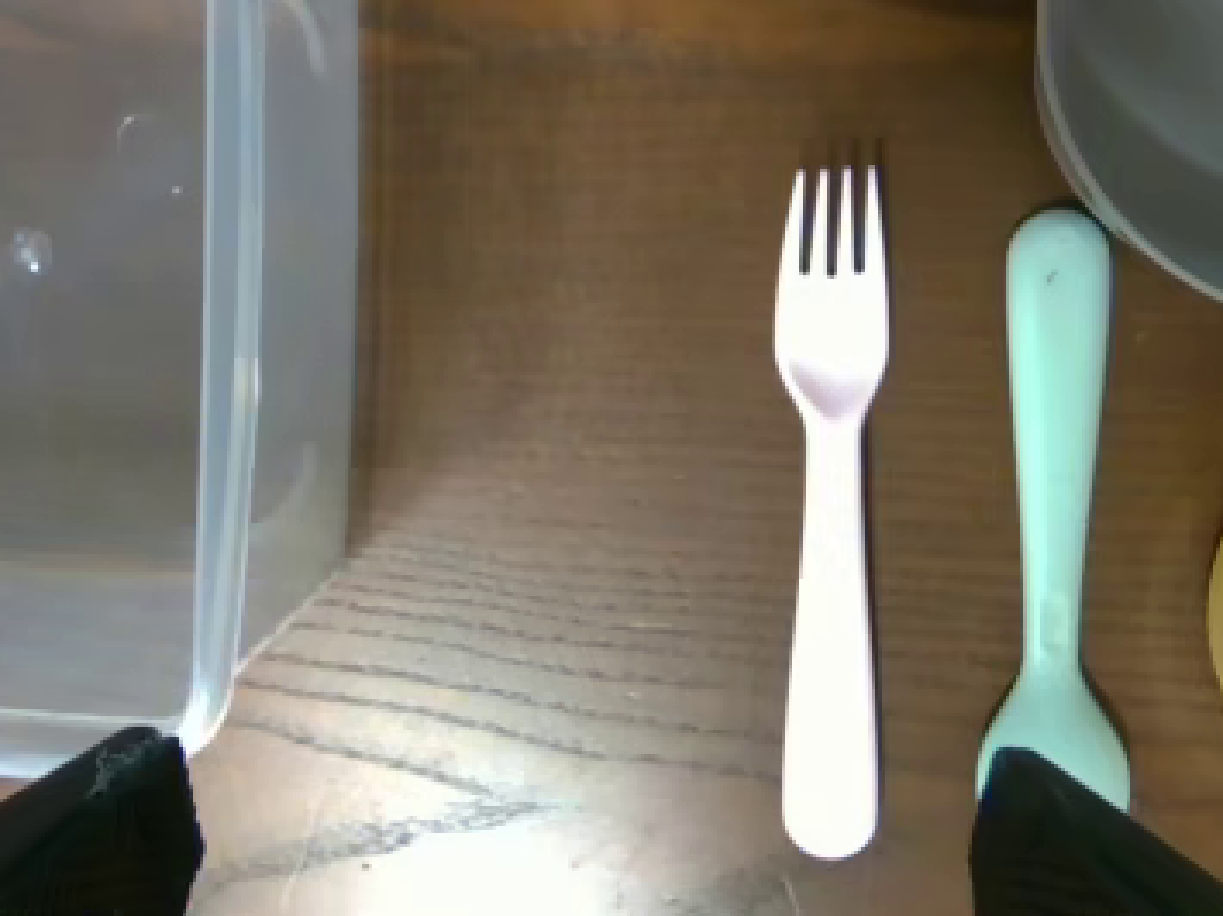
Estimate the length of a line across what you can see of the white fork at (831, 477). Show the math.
Physical span ~ 15.2 cm
Edges: (831, 211), (831, 859)
Apparent span = 859 - 211 = 648 px
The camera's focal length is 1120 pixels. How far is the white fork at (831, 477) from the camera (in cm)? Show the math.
Distance from the camera = focal length * physical span / apparent span = 1120 * 15.2 / 648 = 26.3 cm
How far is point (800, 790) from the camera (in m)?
0.26
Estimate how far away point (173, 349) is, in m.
0.28
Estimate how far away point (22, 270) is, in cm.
28.5
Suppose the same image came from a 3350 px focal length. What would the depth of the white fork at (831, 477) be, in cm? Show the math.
Distance from the camera = focal length * physical span / apparent span = 3350 * 15.2 / 648 = 78.6 cm
